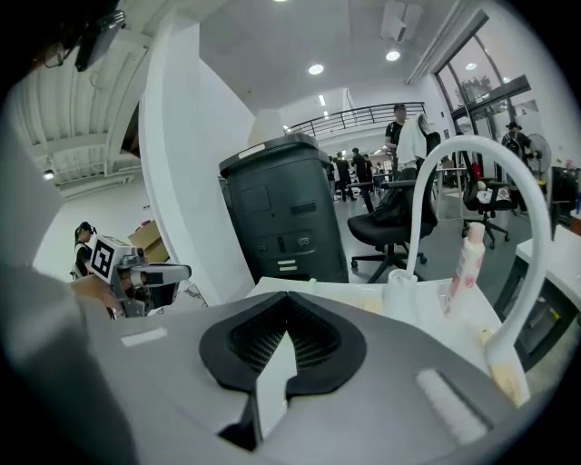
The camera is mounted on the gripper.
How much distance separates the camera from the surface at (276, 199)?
roughly 0.627 m

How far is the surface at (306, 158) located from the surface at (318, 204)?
roughly 0.213 m

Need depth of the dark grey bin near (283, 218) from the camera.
roughly 0.646 m

